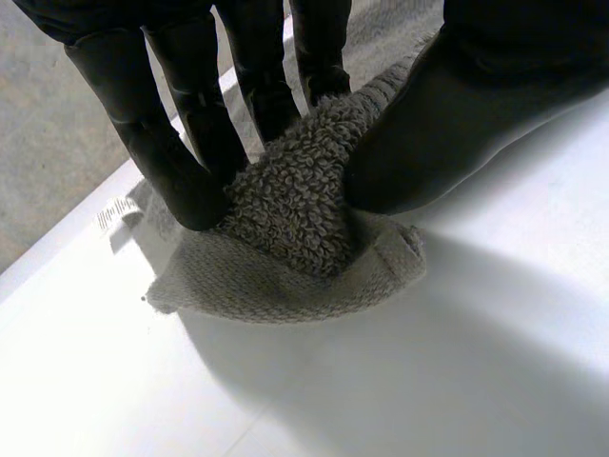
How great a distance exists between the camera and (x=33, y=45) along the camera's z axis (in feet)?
1.58

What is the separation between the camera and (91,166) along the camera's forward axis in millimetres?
556

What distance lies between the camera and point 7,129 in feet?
1.62

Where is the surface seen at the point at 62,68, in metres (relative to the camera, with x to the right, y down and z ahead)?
(-0.331, -0.223, 0.504)

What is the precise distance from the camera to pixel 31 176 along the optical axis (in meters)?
0.52

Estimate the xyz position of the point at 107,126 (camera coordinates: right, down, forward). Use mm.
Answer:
(-295, -157, 552)

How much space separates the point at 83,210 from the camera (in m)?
0.53

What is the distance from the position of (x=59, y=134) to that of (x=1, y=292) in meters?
0.23

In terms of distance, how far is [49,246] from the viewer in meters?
0.50

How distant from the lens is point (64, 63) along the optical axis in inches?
19.84

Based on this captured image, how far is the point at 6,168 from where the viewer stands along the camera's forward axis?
0.50m

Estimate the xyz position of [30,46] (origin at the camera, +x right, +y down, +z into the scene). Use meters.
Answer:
(-0.356, -0.241, 0.481)

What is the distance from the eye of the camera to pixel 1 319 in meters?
0.34
